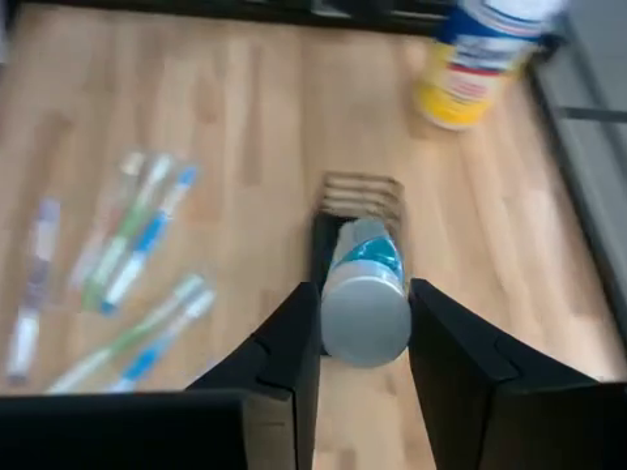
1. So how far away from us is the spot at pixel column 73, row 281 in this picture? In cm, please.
43.0
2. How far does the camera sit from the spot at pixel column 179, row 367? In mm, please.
417
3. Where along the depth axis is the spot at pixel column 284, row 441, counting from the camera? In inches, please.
2.1
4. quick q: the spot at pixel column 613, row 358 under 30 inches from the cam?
Yes
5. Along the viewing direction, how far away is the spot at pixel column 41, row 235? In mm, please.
446
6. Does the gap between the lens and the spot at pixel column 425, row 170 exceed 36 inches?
No
